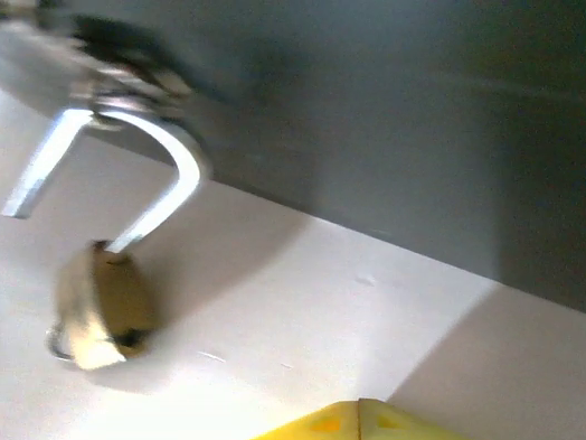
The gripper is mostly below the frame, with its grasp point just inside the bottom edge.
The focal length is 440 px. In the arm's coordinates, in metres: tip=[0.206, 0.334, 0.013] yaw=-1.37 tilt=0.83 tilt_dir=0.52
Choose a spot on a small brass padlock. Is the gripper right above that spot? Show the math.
Small brass padlock: at (101, 309)
Where the gripper would land: (366, 425)
Offset right in the image ≈ -0.061 m
Offset up in the image ≈ 0.026 m
Image right, in the arm's axes = (cos(yaw), sin(yaw)) = (cos(-1.37), sin(-1.37)) = (0.199, -0.980)
Image up, in the arm's axes = (-sin(yaw), cos(yaw)) = (0.980, 0.199)
Move = offset right × image right + offset up × image up = -0.061 × (0.199, -0.980) + 0.026 × (0.980, 0.199) = (0.013, 0.065) m
New position = tip + move = (0.206, 0.334) + (0.013, 0.065) = (0.219, 0.399) m
Length of the move = √(0.013² + 0.065²) = 0.066 m
Lined up (within 0.02 m)? 0.066 ≥ 0.02, so no
